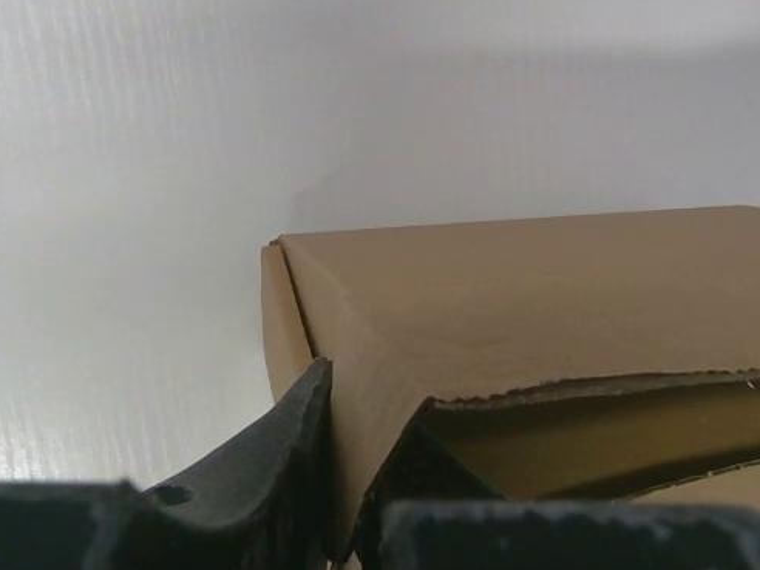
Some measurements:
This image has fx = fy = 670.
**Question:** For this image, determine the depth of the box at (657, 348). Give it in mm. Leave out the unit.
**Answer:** 95

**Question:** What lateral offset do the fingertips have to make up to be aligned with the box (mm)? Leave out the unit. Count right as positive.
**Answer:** +47

